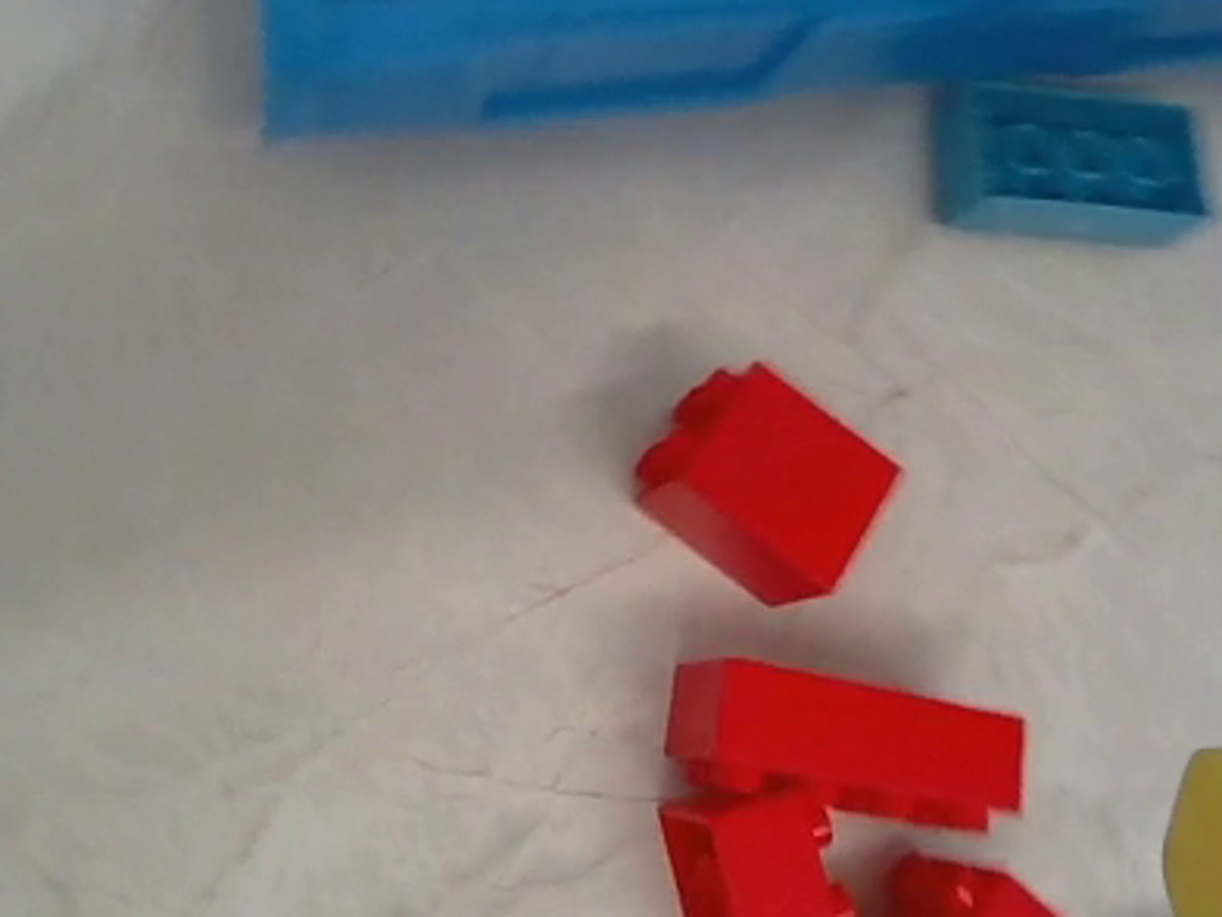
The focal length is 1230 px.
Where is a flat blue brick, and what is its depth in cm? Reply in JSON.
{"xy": [1073, 163], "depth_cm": 29.7}
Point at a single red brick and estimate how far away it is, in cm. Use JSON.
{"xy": [768, 485], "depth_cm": 24.4}
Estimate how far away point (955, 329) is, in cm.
30.0
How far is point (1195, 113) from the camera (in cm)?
33.7
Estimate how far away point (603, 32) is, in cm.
23.9
